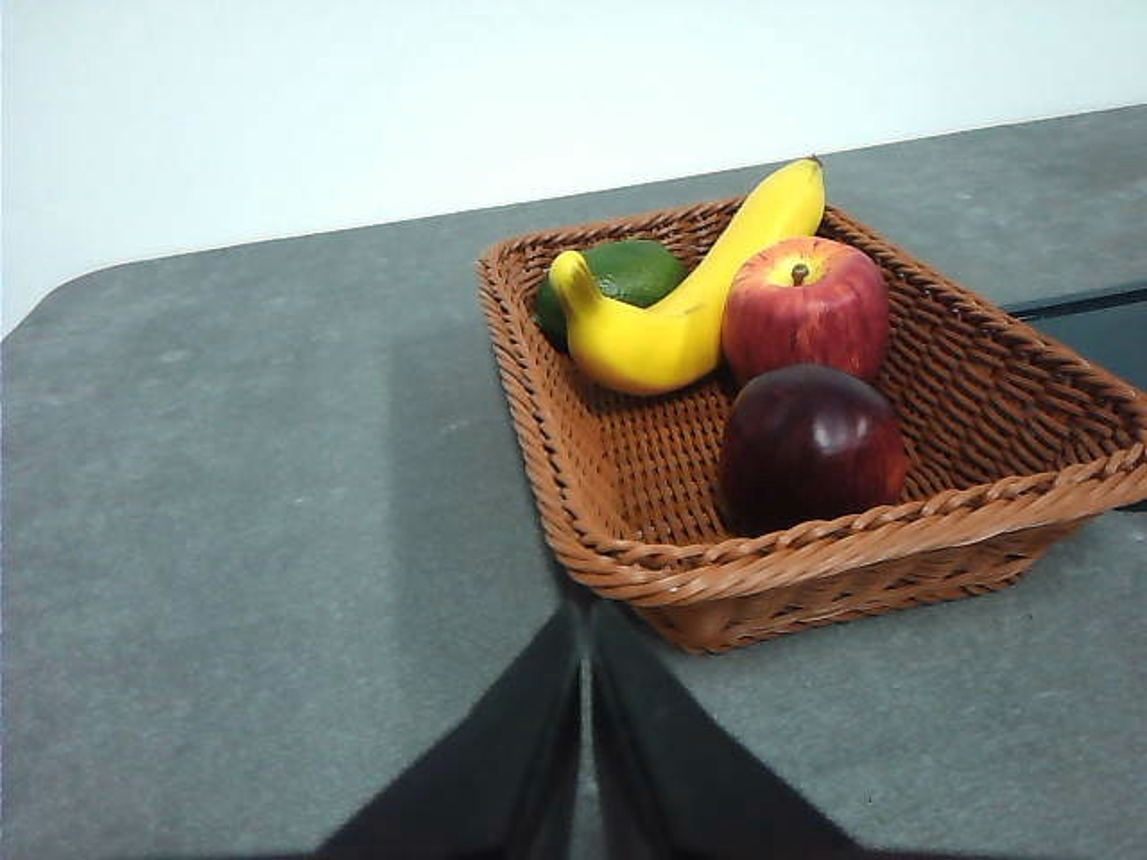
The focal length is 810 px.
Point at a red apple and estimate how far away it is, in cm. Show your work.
Location: (805, 305)
Edge pixels: (724, 310), (889, 308)
Apparent size = √((889 - 724)² + (310 - 308)²) = 165 px
Actual size ≈ 6.6 cm
Distance from the camera = focal length × actual size / apparent size = 810 × 6.6 / 165 = 32.4 cm
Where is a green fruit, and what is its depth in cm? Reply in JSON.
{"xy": [629, 275], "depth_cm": 40.6}
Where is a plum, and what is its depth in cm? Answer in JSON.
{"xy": [812, 450], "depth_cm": 26.1}
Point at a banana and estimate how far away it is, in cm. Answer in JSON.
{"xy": [689, 296], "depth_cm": 38.4}
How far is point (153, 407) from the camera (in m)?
0.455
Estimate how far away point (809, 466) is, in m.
0.261
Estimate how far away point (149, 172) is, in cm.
64.9
